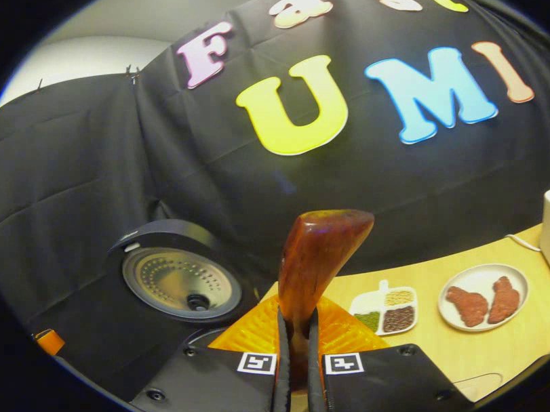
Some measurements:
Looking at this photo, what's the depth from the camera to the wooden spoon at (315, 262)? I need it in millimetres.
82 millimetres, roughly.
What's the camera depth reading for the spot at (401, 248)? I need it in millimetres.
Close to 608 millimetres.
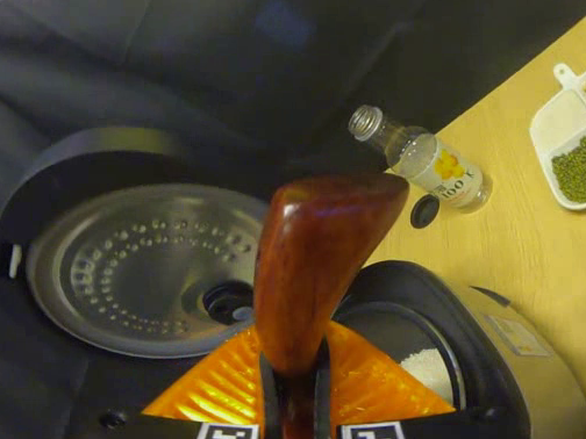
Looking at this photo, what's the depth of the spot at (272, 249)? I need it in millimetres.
86 millimetres, roughly.
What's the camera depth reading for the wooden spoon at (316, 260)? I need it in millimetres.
Close to 85 millimetres.
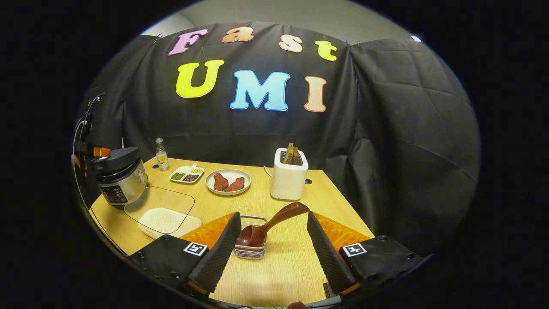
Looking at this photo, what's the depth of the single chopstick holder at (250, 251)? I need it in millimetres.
222 millimetres, roughly.
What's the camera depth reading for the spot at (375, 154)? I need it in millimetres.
Close to 677 millimetres.
